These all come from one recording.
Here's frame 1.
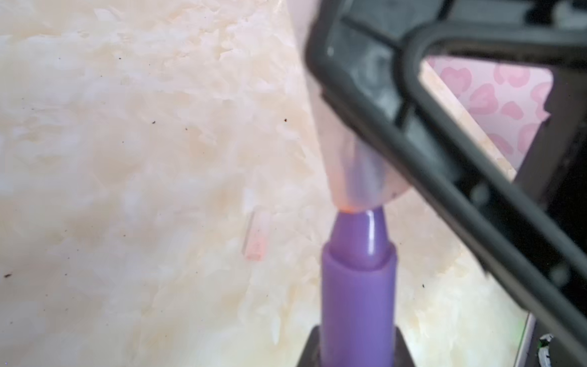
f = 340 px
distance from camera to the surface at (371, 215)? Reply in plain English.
In this image, the depth of the surface at (371, 215) is roughly 6.1 cm.

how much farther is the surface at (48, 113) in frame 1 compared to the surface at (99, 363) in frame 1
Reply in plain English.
The range offset of the surface at (48, 113) in frame 1 beyond the surface at (99, 363) in frame 1 is 5.2 cm.

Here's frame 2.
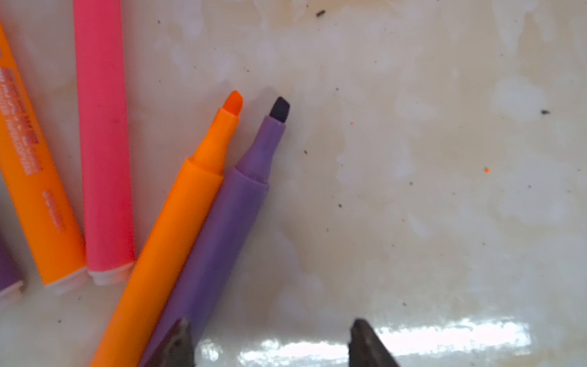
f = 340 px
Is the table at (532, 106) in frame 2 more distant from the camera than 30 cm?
no

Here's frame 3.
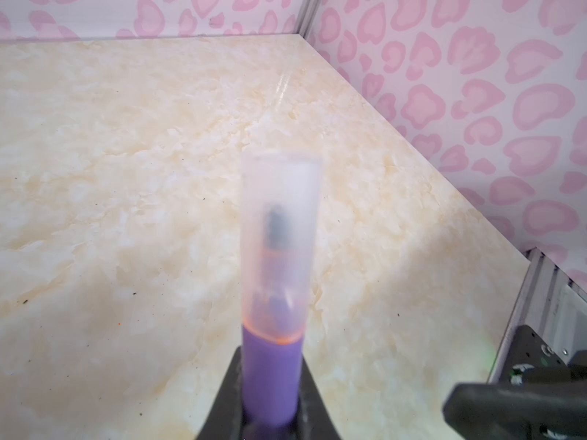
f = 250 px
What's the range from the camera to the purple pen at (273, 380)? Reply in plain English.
The distance between the lens and the purple pen at (273, 380) is 6.0 cm.

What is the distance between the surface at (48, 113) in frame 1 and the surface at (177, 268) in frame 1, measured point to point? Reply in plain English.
The distance from the surface at (48, 113) in frame 1 to the surface at (177, 268) in frame 1 is 13.8 cm.

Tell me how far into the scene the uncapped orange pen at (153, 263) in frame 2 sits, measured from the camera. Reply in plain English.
The uncapped orange pen at (153, 263) in frame 2 has a depth from the camera of 11.3 cm.

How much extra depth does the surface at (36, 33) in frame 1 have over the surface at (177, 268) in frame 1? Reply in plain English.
The depth of the surface at (36, 33) in frame 1 minus the depth of the surface at (177, 268) in frame 1 comes out to 3.9 cm.

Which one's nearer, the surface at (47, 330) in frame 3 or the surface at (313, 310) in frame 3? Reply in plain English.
Of the surface at (47, 330) in frame 3 and the surface at (313, 310) in frame 3, nearest the camera position is the surface at (47, 330) in frame 3.

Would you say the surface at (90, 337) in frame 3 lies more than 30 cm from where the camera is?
no

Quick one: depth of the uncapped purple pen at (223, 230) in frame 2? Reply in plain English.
The uncapped purple pen at (223, 230) in frame 2 has a depth from the camera of 11.2 cm.

